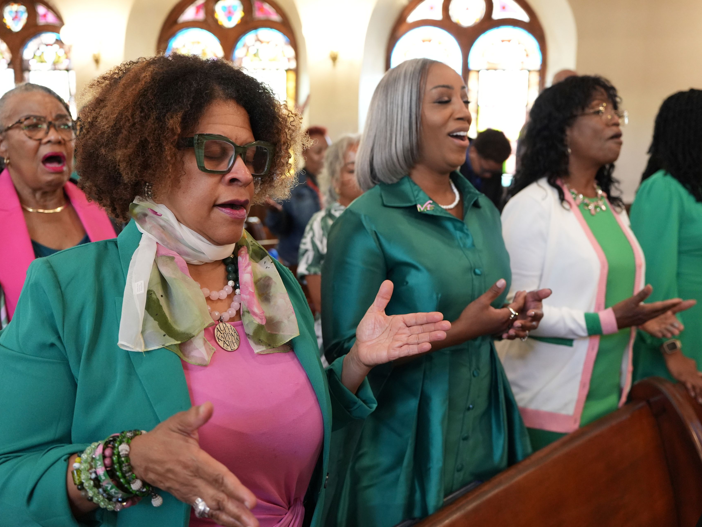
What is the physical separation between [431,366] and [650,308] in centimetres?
73

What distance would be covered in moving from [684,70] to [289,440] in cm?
787

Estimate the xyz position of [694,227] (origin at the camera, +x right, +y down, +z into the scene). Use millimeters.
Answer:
(1315, -139, 2438)

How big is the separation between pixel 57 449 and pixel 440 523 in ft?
2.25

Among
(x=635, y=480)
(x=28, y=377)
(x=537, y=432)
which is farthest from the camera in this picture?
(x=537, y=432)

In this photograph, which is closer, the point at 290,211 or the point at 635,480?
the point at 635,480

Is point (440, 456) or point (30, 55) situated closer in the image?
point (440, 456)

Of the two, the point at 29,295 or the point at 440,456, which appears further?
the point at 440,456

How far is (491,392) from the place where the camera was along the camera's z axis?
1816 millimetres

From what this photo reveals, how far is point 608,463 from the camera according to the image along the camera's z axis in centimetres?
156

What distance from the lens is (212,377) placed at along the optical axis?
1.15 meters

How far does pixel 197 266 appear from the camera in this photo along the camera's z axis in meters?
1.30

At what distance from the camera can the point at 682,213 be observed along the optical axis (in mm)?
2456

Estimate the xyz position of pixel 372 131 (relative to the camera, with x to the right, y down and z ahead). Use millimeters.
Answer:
(62, -383, 1875)

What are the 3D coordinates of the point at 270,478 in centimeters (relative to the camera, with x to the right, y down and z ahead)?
(-15, 40, 120)

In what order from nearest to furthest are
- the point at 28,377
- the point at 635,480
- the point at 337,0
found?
the point at 28,377 < the point at 635,480 < the point at 337,0

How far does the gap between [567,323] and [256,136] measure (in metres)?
1.12

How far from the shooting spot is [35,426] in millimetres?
1032

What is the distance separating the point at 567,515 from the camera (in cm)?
141

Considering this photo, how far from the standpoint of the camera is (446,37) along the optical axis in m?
9.21

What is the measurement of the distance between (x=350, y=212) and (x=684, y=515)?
1172mm

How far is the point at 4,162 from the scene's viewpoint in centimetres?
211

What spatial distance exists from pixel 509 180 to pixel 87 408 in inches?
322
